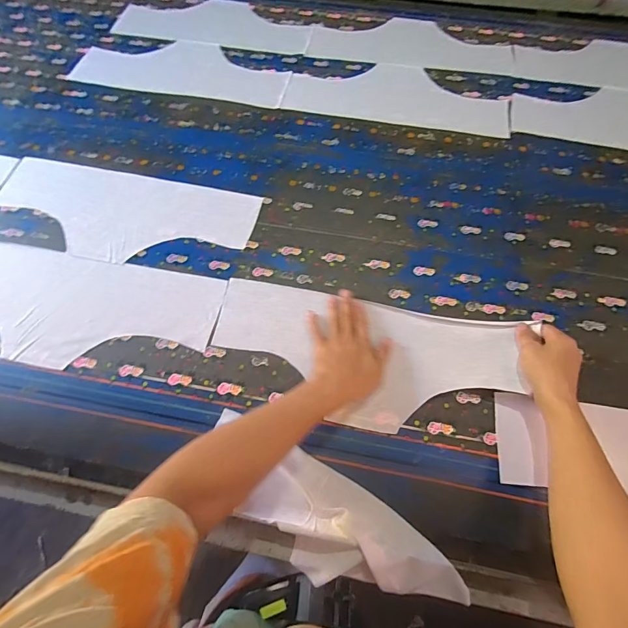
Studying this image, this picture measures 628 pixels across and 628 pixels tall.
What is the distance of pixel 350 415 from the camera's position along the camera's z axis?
20.24 inches

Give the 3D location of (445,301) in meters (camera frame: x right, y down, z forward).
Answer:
(0.212, -0.020, 0.588)

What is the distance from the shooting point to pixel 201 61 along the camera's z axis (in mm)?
873

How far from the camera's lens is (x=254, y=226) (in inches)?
25.80

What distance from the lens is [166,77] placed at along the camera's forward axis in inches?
33.30

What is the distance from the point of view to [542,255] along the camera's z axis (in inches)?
24.63

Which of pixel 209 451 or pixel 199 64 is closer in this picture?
pixel 209 451

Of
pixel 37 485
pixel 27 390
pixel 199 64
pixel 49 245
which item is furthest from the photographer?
pixel 199 64

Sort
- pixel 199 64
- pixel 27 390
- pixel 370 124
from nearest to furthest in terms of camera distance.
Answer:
pixel 27 390
pixel 370 124
pixel 199 64

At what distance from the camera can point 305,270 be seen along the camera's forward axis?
615mm

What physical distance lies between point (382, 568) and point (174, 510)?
0.259 metres

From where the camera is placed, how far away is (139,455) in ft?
1.621

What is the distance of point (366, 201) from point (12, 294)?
622 millimetres

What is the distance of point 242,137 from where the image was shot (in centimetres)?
76.4

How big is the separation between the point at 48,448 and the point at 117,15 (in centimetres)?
110.4

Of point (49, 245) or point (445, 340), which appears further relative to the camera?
point (49, 245)

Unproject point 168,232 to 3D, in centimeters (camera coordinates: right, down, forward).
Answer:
(-25.7, -14.3, 64.8)

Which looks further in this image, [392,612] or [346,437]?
[392,612]

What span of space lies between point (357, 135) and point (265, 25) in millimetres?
461

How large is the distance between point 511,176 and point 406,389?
48.1cm

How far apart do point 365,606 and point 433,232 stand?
1.199m

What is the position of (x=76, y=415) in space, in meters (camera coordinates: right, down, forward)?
(-0.324, 0.138, 0.501)

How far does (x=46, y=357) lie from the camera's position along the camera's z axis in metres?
0.548
